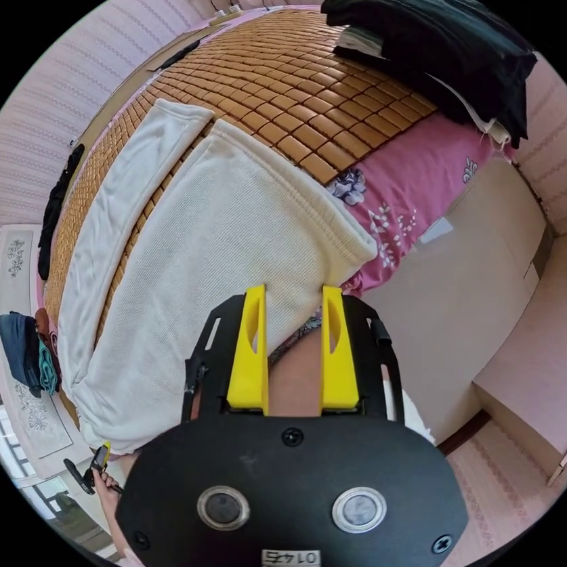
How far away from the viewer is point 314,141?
161 millimetres

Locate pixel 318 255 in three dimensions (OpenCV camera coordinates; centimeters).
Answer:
(2.7, -2.2, 14.7)

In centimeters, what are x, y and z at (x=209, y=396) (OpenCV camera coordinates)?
(-2.7, 4.1, 5.9)

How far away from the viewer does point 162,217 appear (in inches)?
7.21

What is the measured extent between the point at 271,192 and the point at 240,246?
55 millimetres

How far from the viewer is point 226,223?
6.61 inches

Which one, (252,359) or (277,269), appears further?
(277,269)

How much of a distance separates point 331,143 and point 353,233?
0.11m

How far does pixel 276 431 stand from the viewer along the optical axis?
0.146 feet

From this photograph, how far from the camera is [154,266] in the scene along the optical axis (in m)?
0.19

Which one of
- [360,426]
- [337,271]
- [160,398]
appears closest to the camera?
[360,426]

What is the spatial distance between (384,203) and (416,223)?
0.148ft

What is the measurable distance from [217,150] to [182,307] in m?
0.17

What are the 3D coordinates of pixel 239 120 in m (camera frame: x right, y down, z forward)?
(-0.059, -0.205, 0.187)

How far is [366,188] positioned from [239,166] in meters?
0.12

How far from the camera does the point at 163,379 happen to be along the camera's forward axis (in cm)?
20.7

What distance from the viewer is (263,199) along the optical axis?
158 millimetres

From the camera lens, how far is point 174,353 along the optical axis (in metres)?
0.20

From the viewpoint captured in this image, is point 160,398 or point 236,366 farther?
point 160,398

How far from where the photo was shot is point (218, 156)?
0.17 metres

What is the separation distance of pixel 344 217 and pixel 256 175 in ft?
0.29

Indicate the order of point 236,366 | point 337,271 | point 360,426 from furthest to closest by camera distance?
1. point 337,271
2. point 236,366
3. point 360,426

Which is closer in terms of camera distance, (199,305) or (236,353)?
(236,353)
